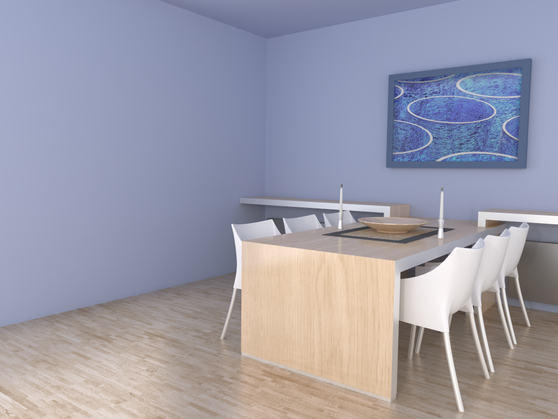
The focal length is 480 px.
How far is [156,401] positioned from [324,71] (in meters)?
3.91

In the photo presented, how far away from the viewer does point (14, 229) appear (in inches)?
139

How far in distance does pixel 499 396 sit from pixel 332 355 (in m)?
0.88

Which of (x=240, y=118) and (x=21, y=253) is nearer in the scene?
(x=21, y=253)

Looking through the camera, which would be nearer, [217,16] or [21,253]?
[21,253]

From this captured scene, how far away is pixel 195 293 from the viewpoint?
14.8 ft

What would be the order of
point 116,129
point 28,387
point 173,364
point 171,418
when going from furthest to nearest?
point 116,129
point 173,364
point 28,387
point 171,418

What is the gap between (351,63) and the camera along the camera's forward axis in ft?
16.5

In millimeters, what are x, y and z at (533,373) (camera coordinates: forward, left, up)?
(2795, -1474, -947)

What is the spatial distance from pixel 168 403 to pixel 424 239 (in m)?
1.82

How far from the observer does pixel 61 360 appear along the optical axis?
2897mm

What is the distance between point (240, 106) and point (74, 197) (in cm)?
220

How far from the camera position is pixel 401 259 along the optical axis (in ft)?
7.94

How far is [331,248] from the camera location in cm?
272

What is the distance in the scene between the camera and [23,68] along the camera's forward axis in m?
3.52

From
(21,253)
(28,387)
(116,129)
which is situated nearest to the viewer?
(28,387)

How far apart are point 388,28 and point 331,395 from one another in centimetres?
366

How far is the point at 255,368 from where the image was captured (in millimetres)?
2819

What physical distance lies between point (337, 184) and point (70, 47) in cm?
286

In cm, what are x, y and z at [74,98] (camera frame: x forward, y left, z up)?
(385, 163, 88)

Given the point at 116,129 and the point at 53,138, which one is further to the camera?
the point at 116,129

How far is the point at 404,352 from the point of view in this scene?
3.09 metres

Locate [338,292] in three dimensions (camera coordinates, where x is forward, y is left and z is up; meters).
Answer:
(2.57, -0.32, -0.44)
